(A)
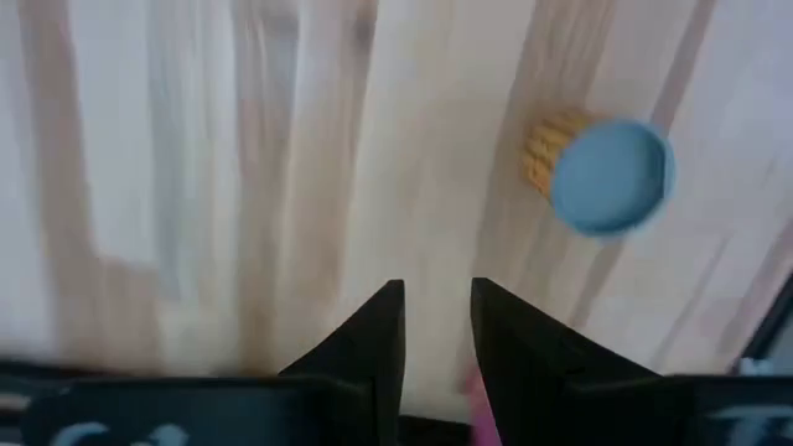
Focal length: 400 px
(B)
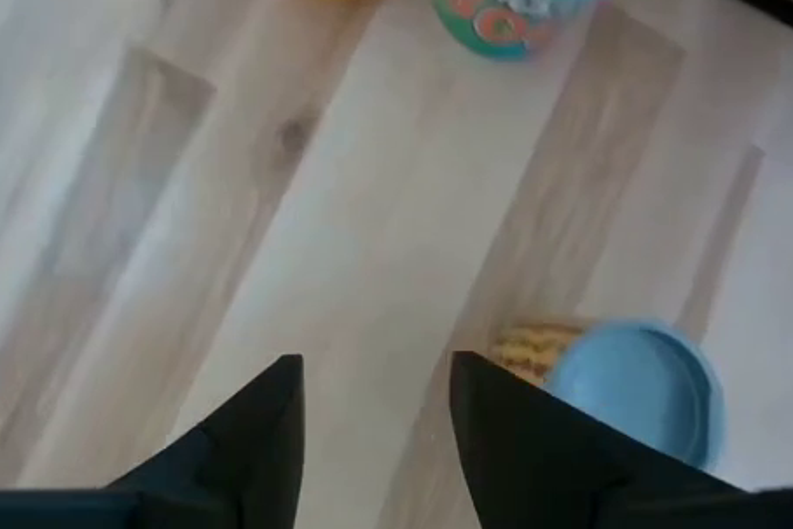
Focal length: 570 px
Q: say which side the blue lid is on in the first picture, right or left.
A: Right.
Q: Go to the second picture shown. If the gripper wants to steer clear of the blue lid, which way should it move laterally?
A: Left.
